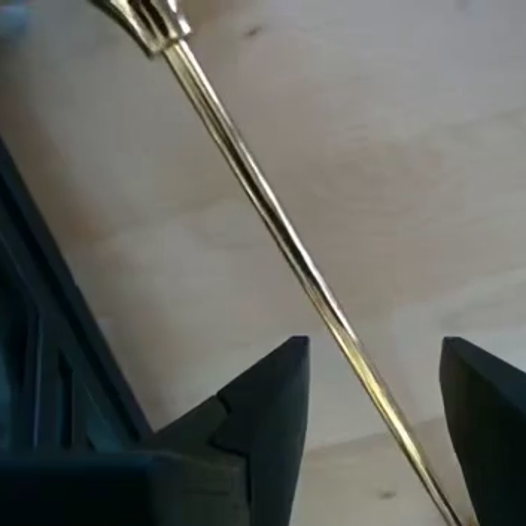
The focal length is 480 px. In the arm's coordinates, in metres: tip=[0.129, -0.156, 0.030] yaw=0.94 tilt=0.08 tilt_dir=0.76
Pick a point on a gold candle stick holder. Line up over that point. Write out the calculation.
Gold candle stick holder: pixel (280, 237)
Going straight down, the gripper lands at: (352, 286)
Gap right in the image ~ -0.021 m
Gap up in the image ~ 0.015 m
Image right, in the arm's axes = (cos(yaw), sin(yaw)) = (cos(0.94), sin(0.94)) = (0.590, 0.808)
Image up, in the arm's axes = (-sin(yaw), cos(yaw)) = (-0.808, 0.590)
Move = gap right * image right + gap up * image up = -0.021 * (0.590, 0.808) + 0.015 * (-0.808, 0.590) = (-0.025, -0.008) m
New position = tip + move = (0.129, -0.156) + (-0.025, -0.008) = (0.104, -0.164) m
Distance to move = sqrt((-0.025)**2 + (-0.008)**2) = 0.026 m
Lined up to begin with (within 0.02 m)? 0.026 >= 0.02, so no
